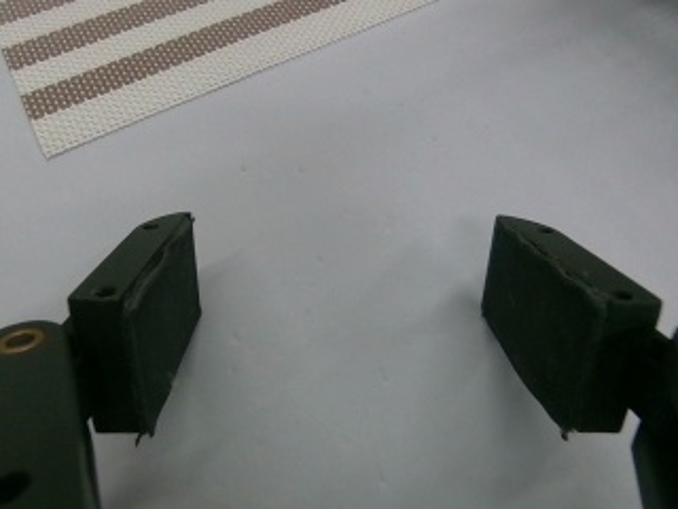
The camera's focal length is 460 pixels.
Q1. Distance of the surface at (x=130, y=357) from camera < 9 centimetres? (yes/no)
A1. yes

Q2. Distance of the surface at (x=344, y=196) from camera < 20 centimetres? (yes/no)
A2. yes

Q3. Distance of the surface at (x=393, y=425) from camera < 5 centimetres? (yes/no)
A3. no

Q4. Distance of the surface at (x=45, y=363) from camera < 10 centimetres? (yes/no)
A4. yes

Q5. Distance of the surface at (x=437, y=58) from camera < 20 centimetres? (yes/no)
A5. yes

